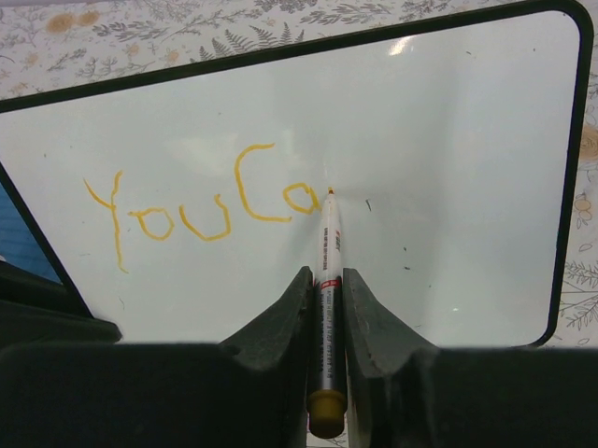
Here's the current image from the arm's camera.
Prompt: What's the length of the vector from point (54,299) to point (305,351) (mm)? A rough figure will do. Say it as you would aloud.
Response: two hundred thirty millimetres

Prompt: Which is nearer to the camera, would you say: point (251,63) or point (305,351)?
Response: point (305,351)

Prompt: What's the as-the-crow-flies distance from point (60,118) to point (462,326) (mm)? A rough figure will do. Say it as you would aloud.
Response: two hundred sixty-three millimetres

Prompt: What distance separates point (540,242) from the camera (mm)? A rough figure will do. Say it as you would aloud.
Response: two hundred twenty millimetres

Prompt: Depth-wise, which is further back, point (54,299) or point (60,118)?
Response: point (54,299)

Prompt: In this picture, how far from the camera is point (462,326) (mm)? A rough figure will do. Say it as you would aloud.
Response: two hundred sixty-two millimetres

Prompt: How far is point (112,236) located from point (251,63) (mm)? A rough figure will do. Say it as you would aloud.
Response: one hundred twenty-eight millimetres

